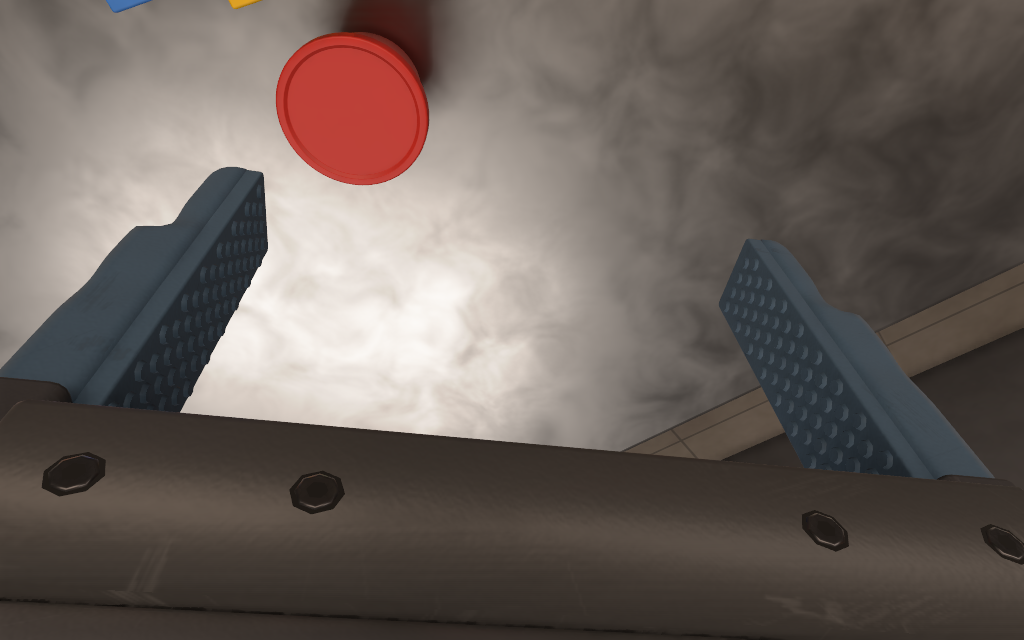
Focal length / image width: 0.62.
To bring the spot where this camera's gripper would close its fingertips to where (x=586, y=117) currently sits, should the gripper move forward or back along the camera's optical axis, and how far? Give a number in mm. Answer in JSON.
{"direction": "forward", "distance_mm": 303}

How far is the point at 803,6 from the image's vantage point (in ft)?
1.35

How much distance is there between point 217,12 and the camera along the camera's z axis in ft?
1.36

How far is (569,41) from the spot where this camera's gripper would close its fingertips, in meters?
0.32

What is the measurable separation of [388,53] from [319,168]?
0.09 metres

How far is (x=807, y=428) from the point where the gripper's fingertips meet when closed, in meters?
0.07

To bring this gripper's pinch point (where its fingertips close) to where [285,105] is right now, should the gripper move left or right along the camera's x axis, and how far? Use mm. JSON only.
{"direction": "left", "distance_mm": 140}

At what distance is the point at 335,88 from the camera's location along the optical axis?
15.41 inches

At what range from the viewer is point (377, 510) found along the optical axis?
58mm

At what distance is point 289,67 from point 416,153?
89mm

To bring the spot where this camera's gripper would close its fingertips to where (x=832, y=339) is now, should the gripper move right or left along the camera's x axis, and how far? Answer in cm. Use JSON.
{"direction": "right", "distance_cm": 6.1}

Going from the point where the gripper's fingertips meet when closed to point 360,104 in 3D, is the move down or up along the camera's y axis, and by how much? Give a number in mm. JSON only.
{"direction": "up", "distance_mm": 116}

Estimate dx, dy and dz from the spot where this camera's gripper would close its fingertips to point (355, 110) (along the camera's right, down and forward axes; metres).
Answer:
(-0.097, -0.113, 0.248)

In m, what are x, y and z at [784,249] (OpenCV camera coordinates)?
(0.064, -0.016, 0.150)

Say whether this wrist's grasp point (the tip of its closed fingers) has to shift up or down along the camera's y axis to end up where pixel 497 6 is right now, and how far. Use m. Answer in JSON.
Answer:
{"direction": "up", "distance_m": 0.184}

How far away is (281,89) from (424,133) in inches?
3.52

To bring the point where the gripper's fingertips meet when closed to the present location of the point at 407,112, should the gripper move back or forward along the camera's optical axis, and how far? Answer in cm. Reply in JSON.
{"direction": "forward", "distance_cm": 24.8}

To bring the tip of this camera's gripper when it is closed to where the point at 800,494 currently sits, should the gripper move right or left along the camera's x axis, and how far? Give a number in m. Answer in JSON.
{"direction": "right", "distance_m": 0.031}

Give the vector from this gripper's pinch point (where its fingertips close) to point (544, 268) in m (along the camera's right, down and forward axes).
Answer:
(0.028, -0.025, 0.380)

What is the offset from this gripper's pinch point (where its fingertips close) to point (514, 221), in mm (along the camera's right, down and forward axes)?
(2, -60, 354)
